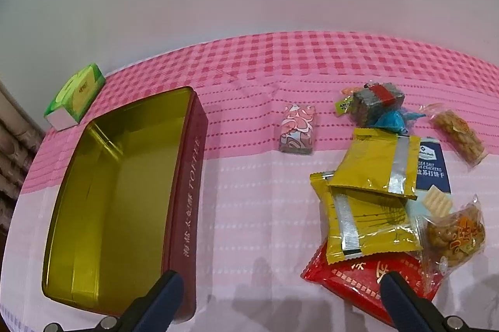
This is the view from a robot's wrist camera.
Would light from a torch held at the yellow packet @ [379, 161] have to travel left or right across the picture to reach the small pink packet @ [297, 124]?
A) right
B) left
B
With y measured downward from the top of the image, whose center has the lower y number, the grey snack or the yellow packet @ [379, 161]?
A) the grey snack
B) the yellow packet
A
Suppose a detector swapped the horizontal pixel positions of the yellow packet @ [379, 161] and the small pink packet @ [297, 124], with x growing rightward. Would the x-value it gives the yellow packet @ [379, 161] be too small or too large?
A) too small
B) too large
A
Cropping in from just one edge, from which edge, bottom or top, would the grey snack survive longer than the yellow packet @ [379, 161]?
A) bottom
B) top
A
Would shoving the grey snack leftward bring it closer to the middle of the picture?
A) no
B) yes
B
